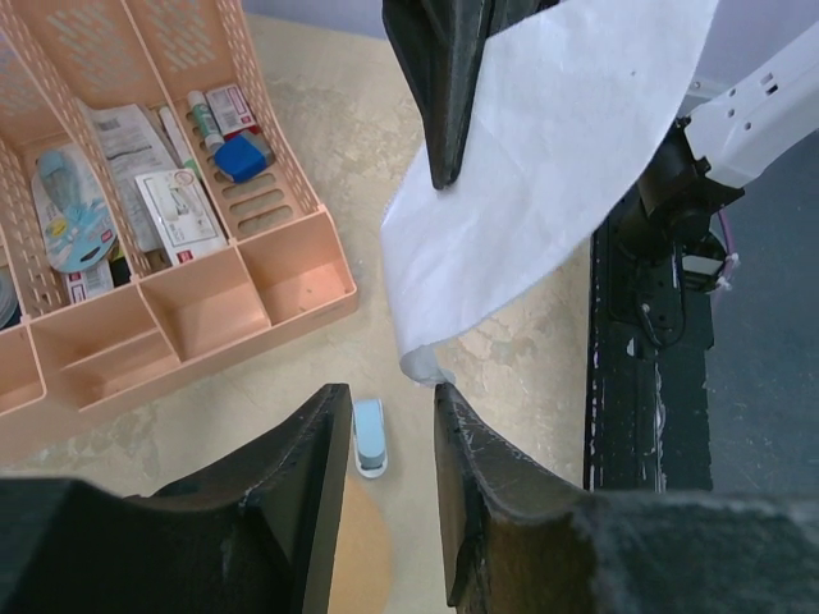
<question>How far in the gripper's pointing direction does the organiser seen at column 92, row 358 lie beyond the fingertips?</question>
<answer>15.7 centimetres.</answer>
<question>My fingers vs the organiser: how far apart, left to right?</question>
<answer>24.8 centimetres to the left.</answer>
